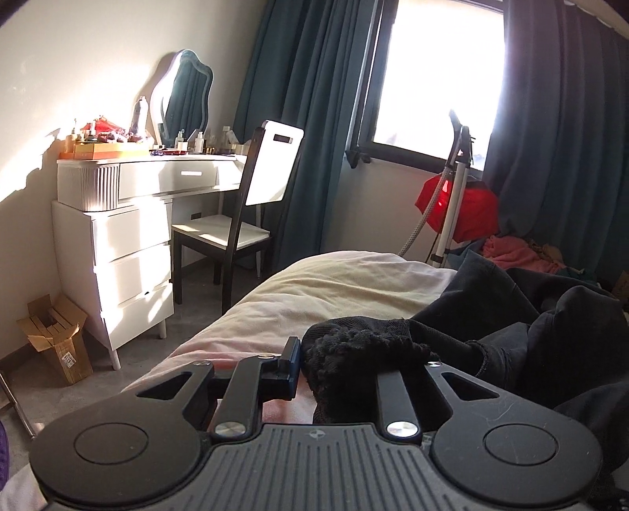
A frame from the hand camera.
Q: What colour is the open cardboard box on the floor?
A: Brown
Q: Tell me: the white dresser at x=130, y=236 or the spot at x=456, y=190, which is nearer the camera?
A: The white dresser
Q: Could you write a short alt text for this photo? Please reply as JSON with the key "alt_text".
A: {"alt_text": "A sunlit bedroom with dark clothing on a bed, a white vanity with a mirror, and a black gripper in the foreground"}
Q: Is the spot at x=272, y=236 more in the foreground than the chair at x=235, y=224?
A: No
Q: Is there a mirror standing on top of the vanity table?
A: Yes, a mirror with a wavy outline stands on it.
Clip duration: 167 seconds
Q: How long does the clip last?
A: 167 seconds
